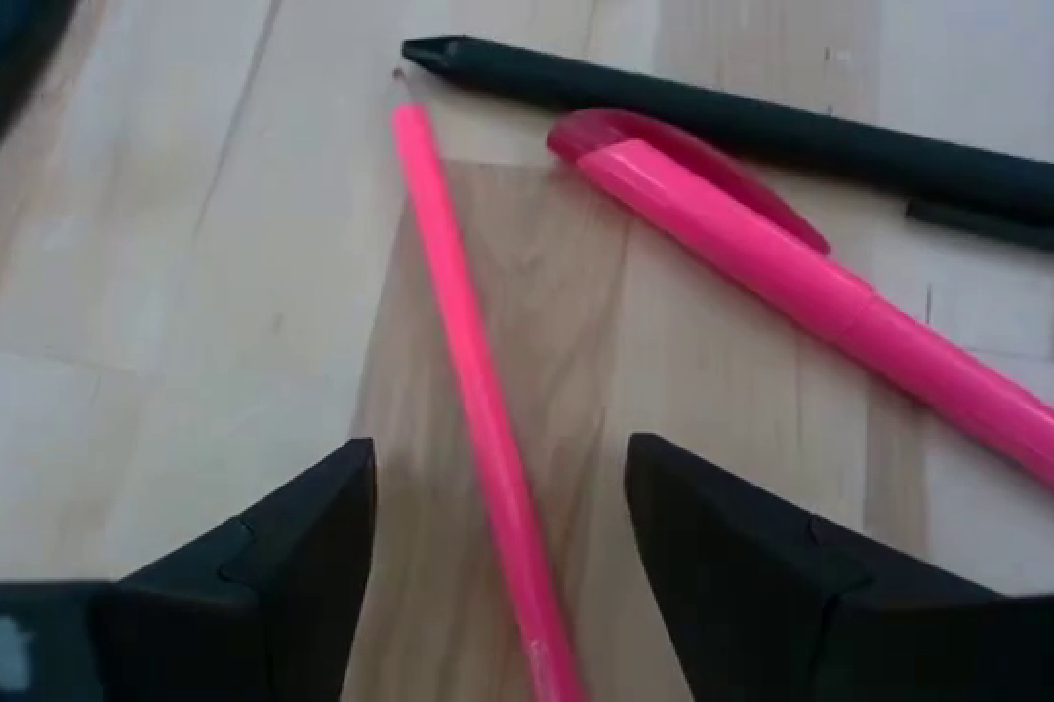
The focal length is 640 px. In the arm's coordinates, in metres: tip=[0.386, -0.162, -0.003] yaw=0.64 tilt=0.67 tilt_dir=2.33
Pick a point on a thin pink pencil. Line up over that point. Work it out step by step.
Thin pink pencil: at (457, 273)
Where the gripper would land: (509, 468)
Gap right in the image ≈ -0.008 m
Gap up in the image ≈ 0.037 m
Image right, in the arm's axes = (cos(yaw), sin(yaw)) = (cos(0.64), sin(0.64)) = (0.802, 0.597)
Image up, in the arm's axes = (-sin(yaw), cos(yaw)) = (-0.597, 0.802)
Move = gap right × image right + gap up × image up = -0.008 × (0.802, 0.597) + 0.037 × (-0.597, 0.802) = (-0.029, 0.025) m
Goal = tip + move = (0.386, -0.162) + (-0.029, 0.025) = (0.357, -0.137) m
Distance to move = √((-0.029)² + 0.025²) = 0.038 m
Lined up before moving (within 0.02 m)? 0.038 ≥ 0.02, so no
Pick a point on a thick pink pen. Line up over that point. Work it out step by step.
Thick pink pen: at (799, 273)
Where the gripper would land: (509, 468)
Gap right in the image ≈ 0.050 m
Gap up in the image ≈ 0.031 m
Image right, in the arm's axes = (cos(yaw), sin(yaw)) = (cos(0.64), sin(0.64)) = (0.802, 0.597)
Image up, in the arm's axes = (-sin(yaw), cos(yaw)) = (-0.597, 0.802)
Move = gap right × image right + gap up × image up = 0.050 × (0.802, 0.597) + 0.031 × (-0.597, 0.802) = (0.022, 0.055) m
Goal = tip + move = (0.386, -0.162) + (0.022, 0.055) = (0.408, -0.107) m
Distance to move = √(0.022² + 0.055²) = 0.059 m
Lined up before moving (within 0.02 m)? 0.059 ≥ 0.02, so no
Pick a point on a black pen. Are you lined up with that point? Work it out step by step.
Black pen: at (703, 117)
Where the gripper would land: (509, 468)
Gap right in the image ≈ 0.039 m
Gap up in the image ≈ 0.066 m
Image right, in the arm's axes = (cos(yaw), sin(yaw)) = (cos(0.64), sin(0.64)) = (0.802, 0.597)
Image up, in the arm's axes = (-sin(yaw), cos(yaw)) = (-0.597, 0.802)
Move = gap right × image right + gap up × image up = 0.039 × (0.802, 0.597) + 0.066 × (-0.597, 0.802) = (-0.008, 0.076) m
Goal = tip + move = (0.386, -0.162) + (-0.008, 0.076) = (0.378, -0.086) m
Distance to move = √((-0.008)² + 0.076²) = 0.076 m
Lined up (within 0.02 m)? 0.076 ≥ 0.02, so no
